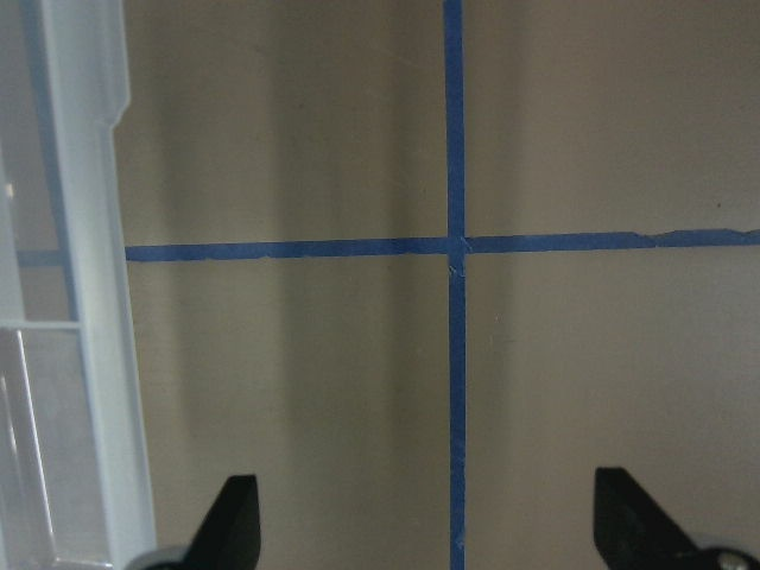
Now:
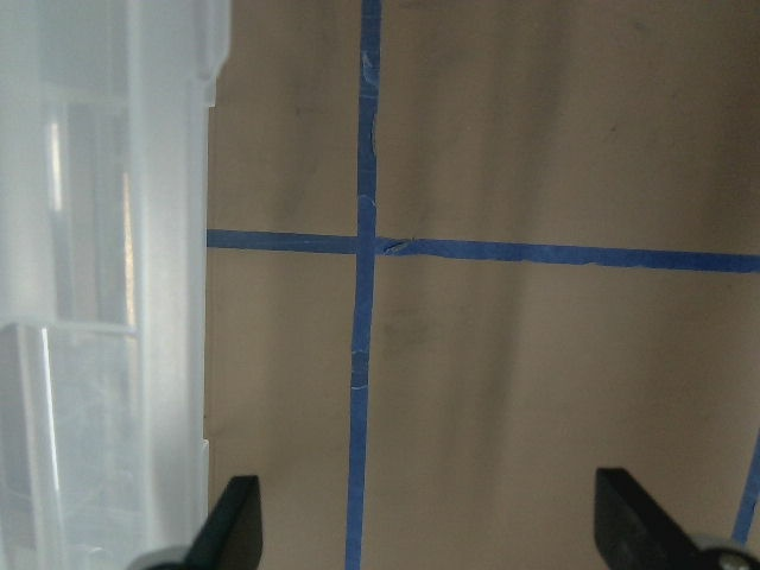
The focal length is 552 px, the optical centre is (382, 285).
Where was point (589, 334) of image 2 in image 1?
[278, 319]
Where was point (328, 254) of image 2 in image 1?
[42, 267]
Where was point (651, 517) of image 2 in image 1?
on the gripper
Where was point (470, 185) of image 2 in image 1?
[148, 197]
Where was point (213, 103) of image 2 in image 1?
out of view
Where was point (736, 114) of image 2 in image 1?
[359, 115]
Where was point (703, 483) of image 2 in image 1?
[412, 449]
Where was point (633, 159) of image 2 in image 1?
[280, 162]
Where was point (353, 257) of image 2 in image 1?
[63, 267]
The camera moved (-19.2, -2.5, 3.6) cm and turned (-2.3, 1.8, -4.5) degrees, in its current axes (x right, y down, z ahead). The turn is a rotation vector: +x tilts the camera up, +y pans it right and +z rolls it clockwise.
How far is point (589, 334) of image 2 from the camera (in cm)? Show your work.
Same point in image 1: (278, 319)
Lens distortion: small
With the camera's turn undone = (278, 319) rotated by (2.3, -1.8, 4.5) degrees = (259, 288)
Shift in x = 259 - 589 = -330 px
Pixels from centre = 259 - 382 = -123 px
Depth = (focal length * move right - pixels from centre * move ahead) / shift = (552 * (-19.2) - (-123) * 3.6) / (-330) = (-10598.4 - (-442.8)) / (-330) = -10155.6 / (-330) = 30.8 cm
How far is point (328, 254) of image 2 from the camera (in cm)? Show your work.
Same point in image 1: (42, 267)
Lens distortion: small
With the camera's turn undone = (42, 267) rotated by (2.3, -1.8, 4.5) degrees = (20, 216)
Shift in x = 20 - 328 = -308 px
Pixels from centre = 20 - 382 = -362 px
Depth = (focal length * move right - pixels from centre * move ahead) / shift = (552 * (-19.2) - (-362) * 3.6) / (-308) = (-10598.4 - (-1303.2)) / (-308) = -9295.2 / (-308) = 30.2 cm
